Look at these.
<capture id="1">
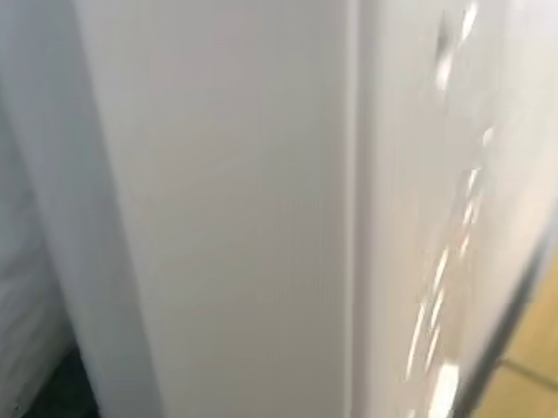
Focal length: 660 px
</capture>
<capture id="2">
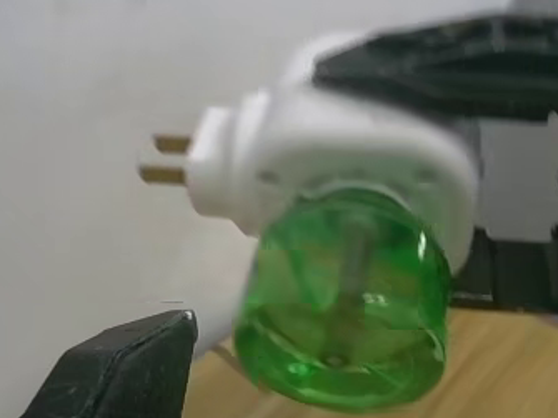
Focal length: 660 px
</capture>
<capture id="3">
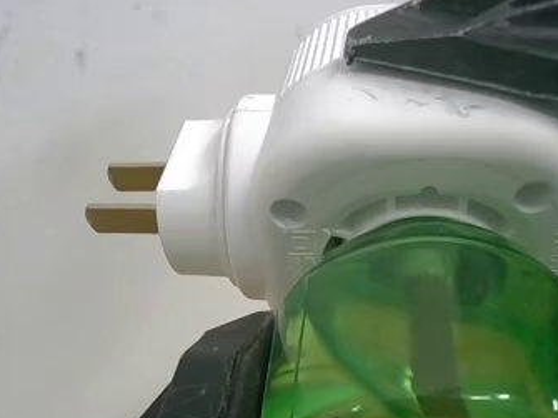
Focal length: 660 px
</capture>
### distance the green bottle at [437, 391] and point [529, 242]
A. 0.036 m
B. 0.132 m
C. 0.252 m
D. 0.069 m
A

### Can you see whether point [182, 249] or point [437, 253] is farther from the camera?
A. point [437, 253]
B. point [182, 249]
B

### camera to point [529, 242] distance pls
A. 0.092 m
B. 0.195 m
A

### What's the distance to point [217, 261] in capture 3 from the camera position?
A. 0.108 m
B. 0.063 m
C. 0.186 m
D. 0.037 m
A

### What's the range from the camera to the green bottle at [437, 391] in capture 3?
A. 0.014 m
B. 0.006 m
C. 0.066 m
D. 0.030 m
C

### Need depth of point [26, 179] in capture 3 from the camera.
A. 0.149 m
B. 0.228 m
B

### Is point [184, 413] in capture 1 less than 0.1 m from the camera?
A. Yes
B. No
A

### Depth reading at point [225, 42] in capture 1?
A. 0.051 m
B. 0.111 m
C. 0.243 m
A

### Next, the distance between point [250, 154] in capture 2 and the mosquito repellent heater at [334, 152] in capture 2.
0.019 m

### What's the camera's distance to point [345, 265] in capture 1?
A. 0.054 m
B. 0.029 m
A

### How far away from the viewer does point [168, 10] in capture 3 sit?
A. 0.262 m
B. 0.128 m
A

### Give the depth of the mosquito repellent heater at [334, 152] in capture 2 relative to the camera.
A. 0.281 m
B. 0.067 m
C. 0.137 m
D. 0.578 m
C

